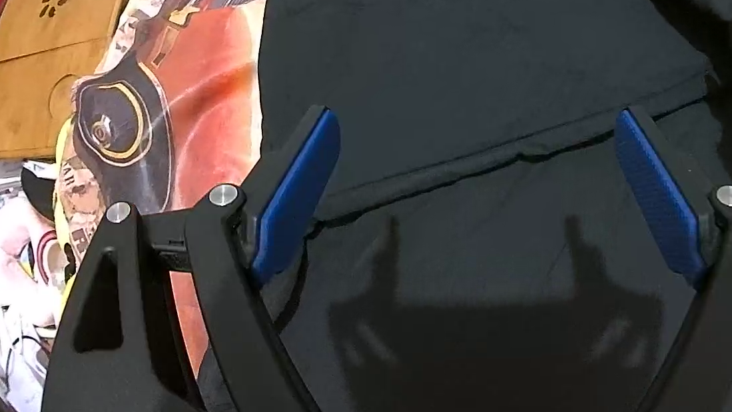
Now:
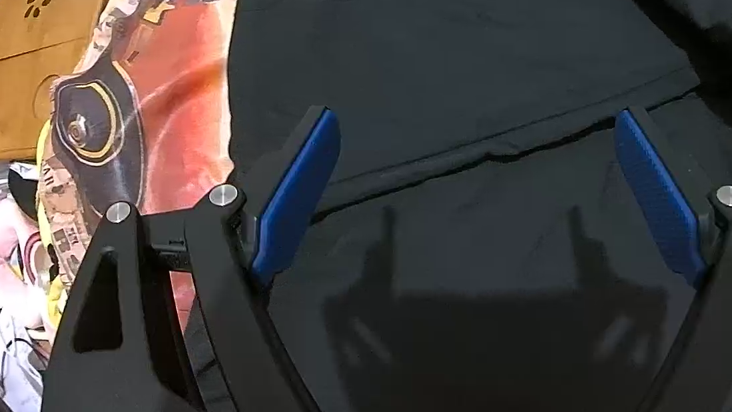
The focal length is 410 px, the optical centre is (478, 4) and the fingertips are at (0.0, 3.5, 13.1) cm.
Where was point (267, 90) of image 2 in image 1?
[295, 94]
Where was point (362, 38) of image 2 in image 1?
[391, 43]
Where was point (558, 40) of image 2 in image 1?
[580, 47]
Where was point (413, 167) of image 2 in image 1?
[423, 173]
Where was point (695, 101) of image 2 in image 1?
[705, 106]
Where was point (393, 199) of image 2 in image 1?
[408, 203]
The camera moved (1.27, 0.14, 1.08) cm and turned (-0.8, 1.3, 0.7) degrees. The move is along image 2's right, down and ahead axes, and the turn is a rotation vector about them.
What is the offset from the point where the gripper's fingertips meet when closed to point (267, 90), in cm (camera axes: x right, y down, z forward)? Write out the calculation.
Match in image 1: (295, 94)
Lens distortion: too large to triangulate
Estimated depth ≈ 23.1 cm
Right of the camera ≈ -13.3 cm
Down from the camera ≈ 5.4 cm
From the fingertips = (right, down, depth) - fingertips = (-13.3, 5.4, 23.1) - (0.0, 3.5, 13.1) = (-13.3, 1.9, 10.0) cm
Between the fingers? no
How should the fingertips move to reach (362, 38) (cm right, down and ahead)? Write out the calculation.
Match in image 1: (391, 43)
Lens distortion: too large to triangulate
Estimated depth ≈ 25.4 cm
Right of the camera ≈ -7.4 cm
Down from the camera ≈ 2.2 cm
From the fingertips = (right, down, depth) - fingertips = (-7.4, 2.2, 25.4) - (0.0, 3.5, 13.1) = (-7.4, -1.3, 12.3) cm
Between the fingers? no
